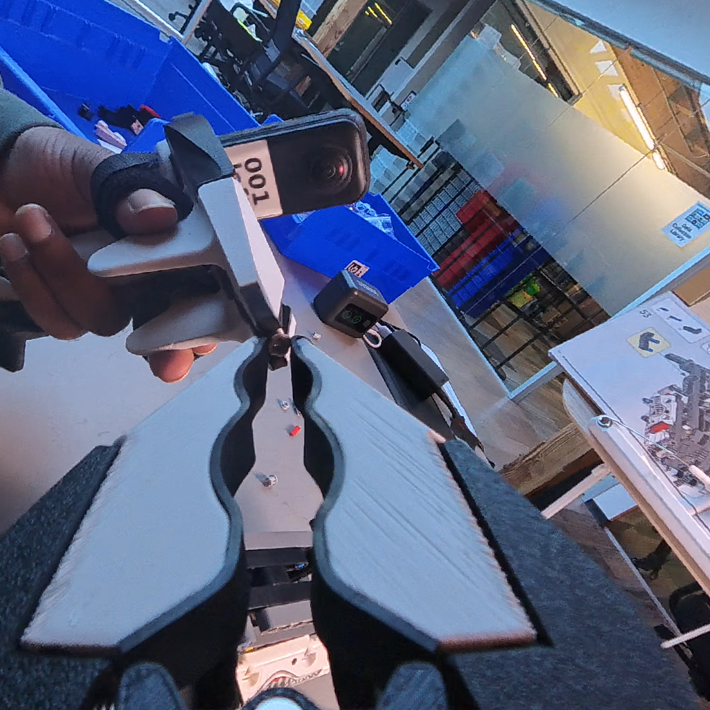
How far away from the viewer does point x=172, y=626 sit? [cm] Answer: The camera is 6.0 cm from point x=172, y=626.
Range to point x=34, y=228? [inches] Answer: Maybe 7.7 in.
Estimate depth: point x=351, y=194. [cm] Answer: The depth is 28.7 cm.
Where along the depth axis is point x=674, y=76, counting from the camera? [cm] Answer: It's roughly 457.5 cm from the lens.
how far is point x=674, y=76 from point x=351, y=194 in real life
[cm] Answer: That's roughly 529.8 cm.
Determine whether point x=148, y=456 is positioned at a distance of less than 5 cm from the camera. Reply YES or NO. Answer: NO.
